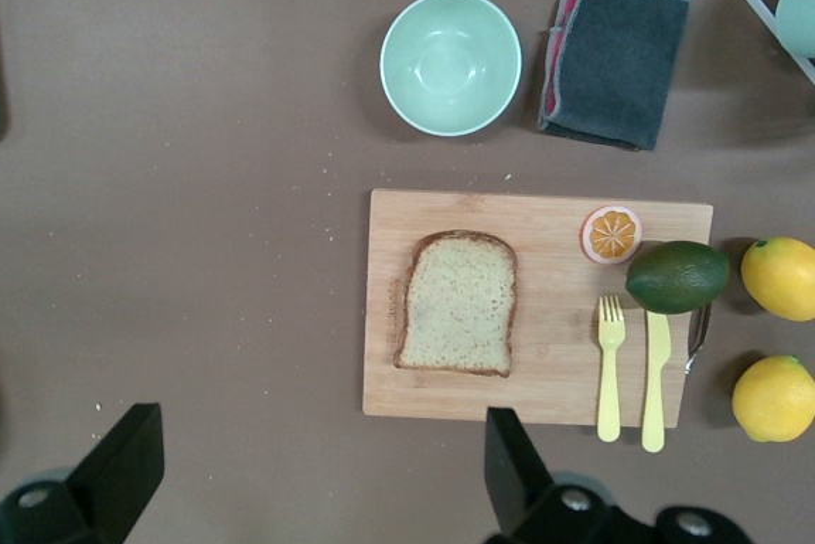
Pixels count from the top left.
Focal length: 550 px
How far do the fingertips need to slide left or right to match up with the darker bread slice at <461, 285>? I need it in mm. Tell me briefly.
Approximately 108 millimetres to the right.
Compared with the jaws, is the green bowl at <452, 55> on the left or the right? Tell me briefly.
Going by the photo, right.
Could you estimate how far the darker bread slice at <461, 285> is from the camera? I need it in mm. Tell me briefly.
Roughly 536 millimetres from the viewpoint.
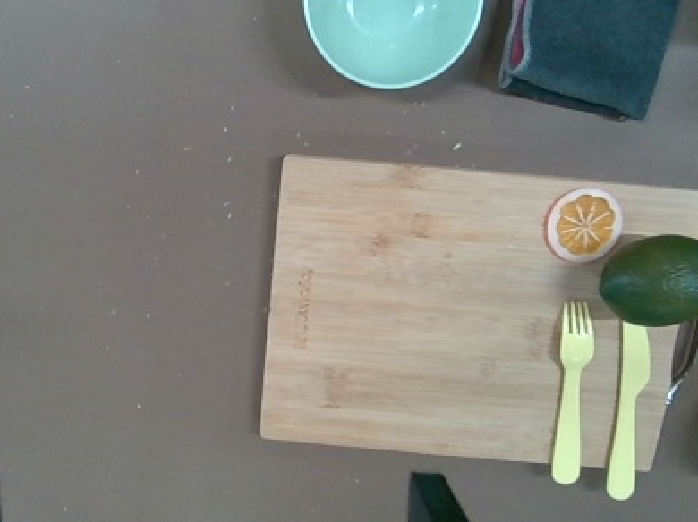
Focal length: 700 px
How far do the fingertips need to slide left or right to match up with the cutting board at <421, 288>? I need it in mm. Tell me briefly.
Approximately 143 millimetres to the right.
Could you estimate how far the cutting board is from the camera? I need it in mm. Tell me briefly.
Roughly 541 millimetres from the viewpoint.
